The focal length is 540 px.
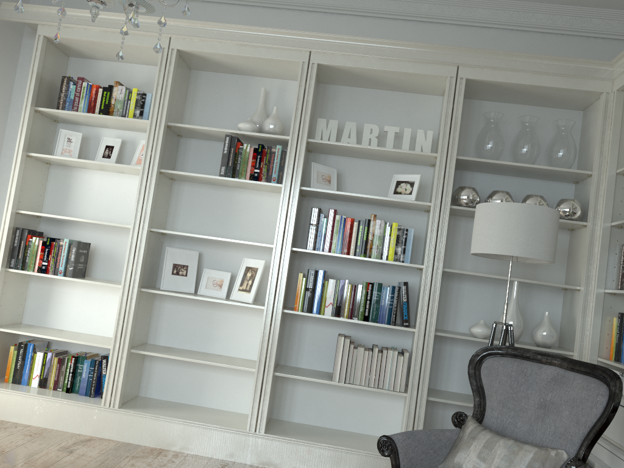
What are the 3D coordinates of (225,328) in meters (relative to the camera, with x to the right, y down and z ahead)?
(-0.62, 0.68, 3.88)

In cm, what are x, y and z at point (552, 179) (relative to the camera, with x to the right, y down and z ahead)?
(165, -37, 371)

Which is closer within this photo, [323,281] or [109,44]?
[323,281]

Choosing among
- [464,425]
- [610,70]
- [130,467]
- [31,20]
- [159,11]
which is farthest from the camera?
[159,11]

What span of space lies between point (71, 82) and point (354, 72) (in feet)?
6.74

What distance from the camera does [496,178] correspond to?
3.80 metres

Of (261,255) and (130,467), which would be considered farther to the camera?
(261,255)

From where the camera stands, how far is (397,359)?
3431 millimetres

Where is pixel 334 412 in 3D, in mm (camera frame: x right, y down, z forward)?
(159, 1240, 3759)

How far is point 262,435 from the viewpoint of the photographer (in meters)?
3.41

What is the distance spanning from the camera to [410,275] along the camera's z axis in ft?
12.4

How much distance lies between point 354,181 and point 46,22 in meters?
2.42

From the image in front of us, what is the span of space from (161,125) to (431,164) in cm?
187

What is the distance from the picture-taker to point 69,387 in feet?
12.1

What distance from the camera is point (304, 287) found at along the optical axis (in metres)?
3.55

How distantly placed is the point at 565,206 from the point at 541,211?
0.83 m

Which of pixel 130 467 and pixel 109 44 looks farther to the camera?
pixel 109 44

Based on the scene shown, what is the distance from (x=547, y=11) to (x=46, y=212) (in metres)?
3.93

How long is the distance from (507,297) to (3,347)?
11.2ft

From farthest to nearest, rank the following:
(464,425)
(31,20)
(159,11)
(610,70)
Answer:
(159,11)
(31,20)
(610,70)
(464,425)

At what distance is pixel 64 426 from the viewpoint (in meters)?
3.53

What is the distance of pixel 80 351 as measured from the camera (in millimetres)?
3957

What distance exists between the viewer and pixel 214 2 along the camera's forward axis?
4.10 meters
